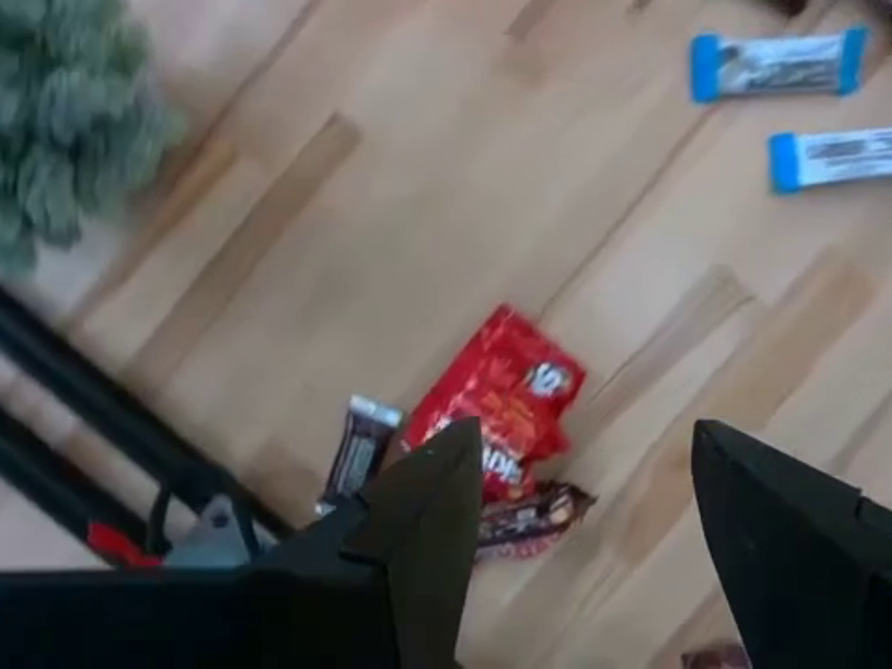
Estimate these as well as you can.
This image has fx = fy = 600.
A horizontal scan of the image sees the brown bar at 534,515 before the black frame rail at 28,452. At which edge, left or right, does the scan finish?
left
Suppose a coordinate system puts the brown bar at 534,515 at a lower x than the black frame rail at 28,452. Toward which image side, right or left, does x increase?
left
